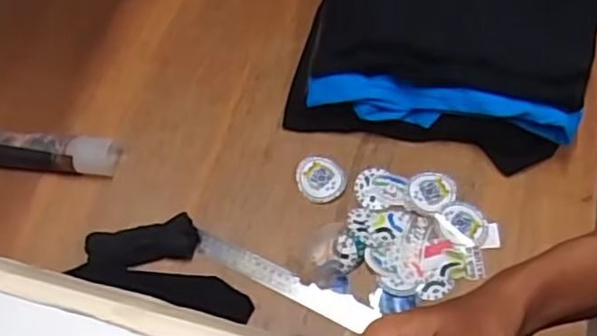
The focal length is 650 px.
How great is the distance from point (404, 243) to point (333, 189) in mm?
111

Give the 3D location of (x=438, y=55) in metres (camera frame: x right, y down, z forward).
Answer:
(0.166, -0.133, 0.763)

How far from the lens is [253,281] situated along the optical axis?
761 millimetres

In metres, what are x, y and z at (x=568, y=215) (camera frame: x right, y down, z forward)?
(0.327, 0.058, 0.770)

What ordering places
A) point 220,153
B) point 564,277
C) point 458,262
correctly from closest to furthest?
point 564,277, point 458,262, point 220,153

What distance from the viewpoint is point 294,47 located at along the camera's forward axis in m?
0.904

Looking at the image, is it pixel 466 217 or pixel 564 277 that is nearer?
pixel 564 277

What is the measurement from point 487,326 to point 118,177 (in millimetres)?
588

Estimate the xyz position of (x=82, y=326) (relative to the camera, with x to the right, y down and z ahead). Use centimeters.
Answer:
(-19.1, 14.0, 57.6)

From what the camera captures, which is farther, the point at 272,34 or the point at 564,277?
the point at 272,34

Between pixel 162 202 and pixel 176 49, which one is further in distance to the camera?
pixel 176 49

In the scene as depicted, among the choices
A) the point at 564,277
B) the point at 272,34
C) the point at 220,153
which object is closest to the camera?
the point at 564,277

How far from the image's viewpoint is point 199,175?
82.9 centimetres

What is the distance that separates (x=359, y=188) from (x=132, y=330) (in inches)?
13.35

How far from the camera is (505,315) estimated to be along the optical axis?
363 millimetres

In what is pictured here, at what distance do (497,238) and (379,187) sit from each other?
15.4 cm

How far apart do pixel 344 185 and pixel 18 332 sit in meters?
0.397

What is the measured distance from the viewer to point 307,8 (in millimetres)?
934

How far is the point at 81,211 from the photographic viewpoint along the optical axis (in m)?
0.812

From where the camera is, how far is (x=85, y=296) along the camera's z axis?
0.597m

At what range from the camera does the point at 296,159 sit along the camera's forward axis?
834 mm

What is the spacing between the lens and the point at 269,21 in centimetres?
94.8

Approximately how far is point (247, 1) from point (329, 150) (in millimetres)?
289
